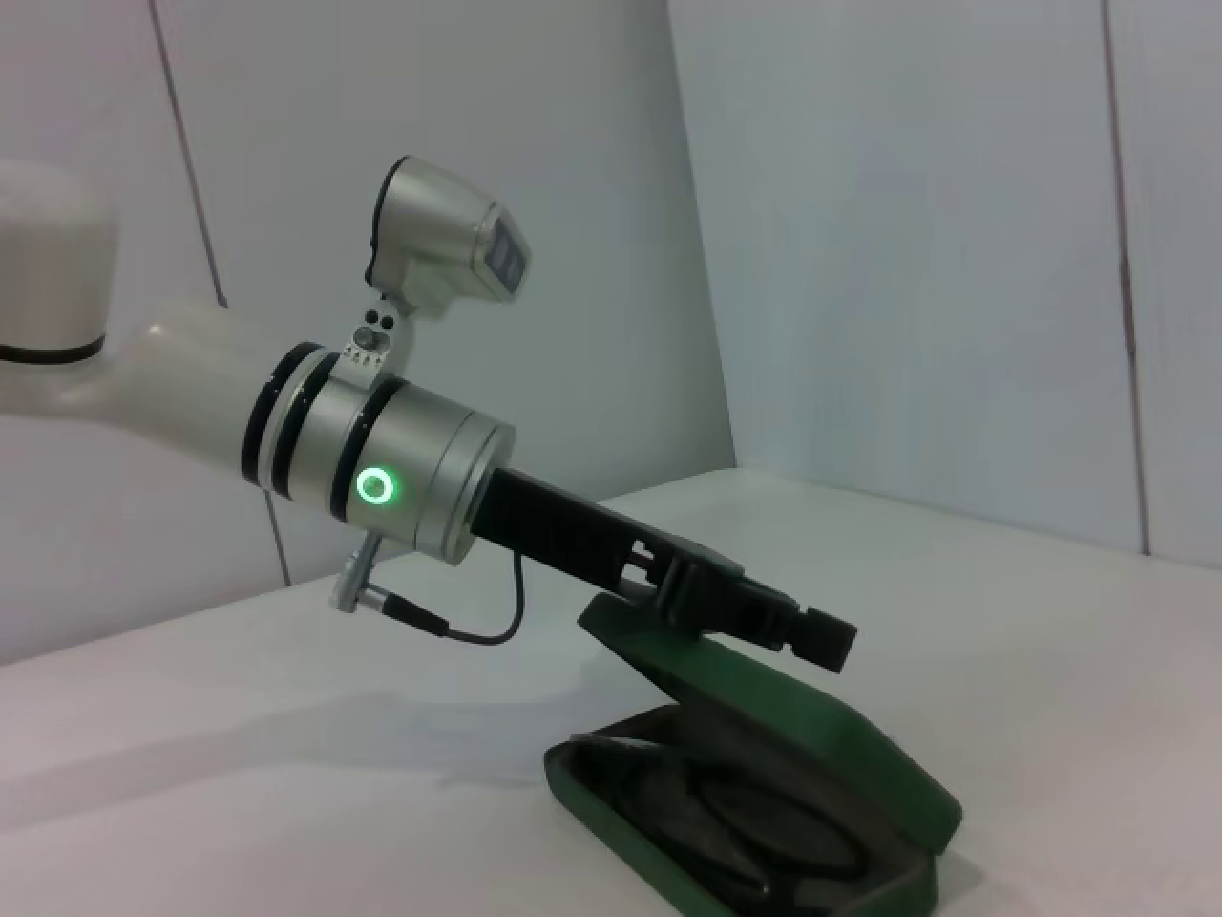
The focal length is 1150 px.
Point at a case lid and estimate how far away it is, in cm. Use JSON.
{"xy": [701, 669], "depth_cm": 42.0}
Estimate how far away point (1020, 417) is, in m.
0.68
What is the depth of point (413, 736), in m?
0.55
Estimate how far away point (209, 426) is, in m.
0.41
